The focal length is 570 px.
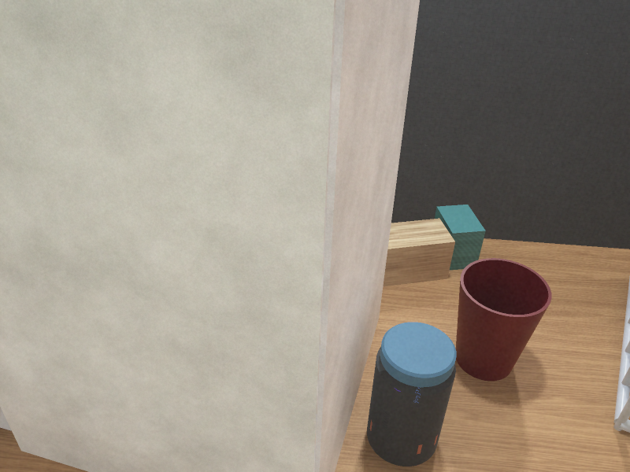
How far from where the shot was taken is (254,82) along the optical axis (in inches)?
9.59

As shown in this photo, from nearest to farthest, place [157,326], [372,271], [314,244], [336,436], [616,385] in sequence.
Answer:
[314,244], [157,326], [336,436], [372,271], [616,385]

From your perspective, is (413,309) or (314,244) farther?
(413,309)

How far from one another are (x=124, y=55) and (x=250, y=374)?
7.92 inches

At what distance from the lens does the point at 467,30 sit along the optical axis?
3.081 feet

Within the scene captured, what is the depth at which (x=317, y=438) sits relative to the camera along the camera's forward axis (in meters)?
0.383

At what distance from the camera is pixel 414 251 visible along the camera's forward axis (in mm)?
686

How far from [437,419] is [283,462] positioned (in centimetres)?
14.4

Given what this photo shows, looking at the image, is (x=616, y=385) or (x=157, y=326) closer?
(x=157, y=326)

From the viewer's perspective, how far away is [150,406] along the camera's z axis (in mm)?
413

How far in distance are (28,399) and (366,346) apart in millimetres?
306

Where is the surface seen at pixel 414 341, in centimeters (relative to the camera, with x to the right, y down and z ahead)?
(8.1, 8.6, 47.0)

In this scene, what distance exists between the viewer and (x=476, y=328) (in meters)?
0.555

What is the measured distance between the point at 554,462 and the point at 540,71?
2.221 ft

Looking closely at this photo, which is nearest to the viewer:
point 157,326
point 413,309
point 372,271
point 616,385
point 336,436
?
point 157,326

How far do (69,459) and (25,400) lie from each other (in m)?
0.075

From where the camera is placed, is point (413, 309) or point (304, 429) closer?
point (304, 429)

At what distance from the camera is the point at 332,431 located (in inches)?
17.22

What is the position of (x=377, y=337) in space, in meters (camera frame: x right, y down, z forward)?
(0.070, 0.114, 0.641)

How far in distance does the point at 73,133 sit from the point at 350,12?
5.99 inches

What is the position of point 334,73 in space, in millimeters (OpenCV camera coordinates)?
(8, -66, 235)

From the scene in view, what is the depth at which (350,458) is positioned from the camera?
20.48 inches

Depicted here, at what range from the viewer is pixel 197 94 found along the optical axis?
0.255m
